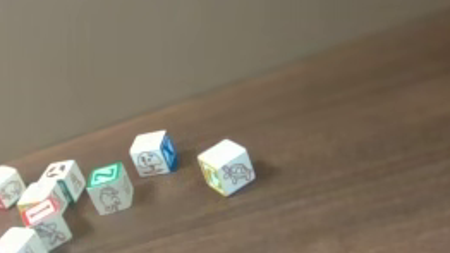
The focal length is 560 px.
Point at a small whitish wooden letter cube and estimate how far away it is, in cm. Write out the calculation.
Position in the image: (224, 160)
Edges: (205, 180), (246, 155)
Span in pixels = √((246 − 205)² + (180 − 155)²) = 48 px
True span ≈ 4.0 cm
Distance from the camera = focal length × true span / span in pixels = 560 × 4.0 / 48 = 46.7 cm
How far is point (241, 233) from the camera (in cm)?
40.4
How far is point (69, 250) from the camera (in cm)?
46.2
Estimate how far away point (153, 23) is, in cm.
60.6
